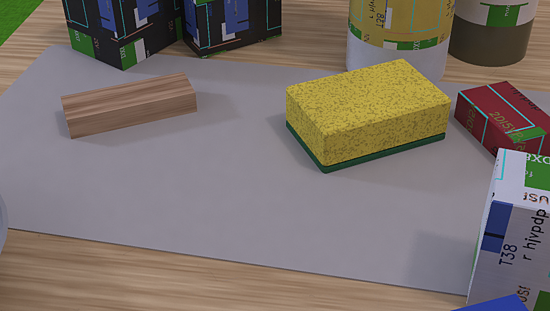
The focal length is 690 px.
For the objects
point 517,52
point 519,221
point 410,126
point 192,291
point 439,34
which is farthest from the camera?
point 517,52

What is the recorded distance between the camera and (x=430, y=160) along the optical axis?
0.51m

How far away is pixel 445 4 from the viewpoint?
21.50 inches

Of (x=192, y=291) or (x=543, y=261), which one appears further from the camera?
(x=192, y=291)

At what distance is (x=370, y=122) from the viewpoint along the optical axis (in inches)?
19.15

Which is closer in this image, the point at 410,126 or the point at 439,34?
the point at 410,126

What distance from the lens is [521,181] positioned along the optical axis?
361 mm

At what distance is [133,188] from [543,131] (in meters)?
0.30

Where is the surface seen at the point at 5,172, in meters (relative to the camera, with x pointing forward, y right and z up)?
(0.504, -0.198, -0.013)

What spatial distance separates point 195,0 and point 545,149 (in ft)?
1.02

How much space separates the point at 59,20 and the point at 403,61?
1.186ft

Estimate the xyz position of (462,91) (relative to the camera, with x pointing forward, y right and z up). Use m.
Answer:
(0.536, 0.146, 0.050)

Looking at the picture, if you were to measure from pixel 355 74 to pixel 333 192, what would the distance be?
0.350 feet

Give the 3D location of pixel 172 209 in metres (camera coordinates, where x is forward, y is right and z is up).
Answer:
(0.470, -0.070, -0.037)

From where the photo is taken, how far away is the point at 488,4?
0.58 metres

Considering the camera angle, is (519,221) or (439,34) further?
(439,34)

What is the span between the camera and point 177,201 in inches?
18.74

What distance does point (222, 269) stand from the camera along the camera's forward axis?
427 millimetres

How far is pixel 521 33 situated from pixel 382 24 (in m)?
0.14

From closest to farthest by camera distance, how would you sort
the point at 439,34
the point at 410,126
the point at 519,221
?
the point at 519,221 < the point at 410,126 < the point at 439,34

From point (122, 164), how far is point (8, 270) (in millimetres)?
116

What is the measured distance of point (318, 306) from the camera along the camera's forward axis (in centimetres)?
40.4

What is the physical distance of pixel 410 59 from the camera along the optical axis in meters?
0.56
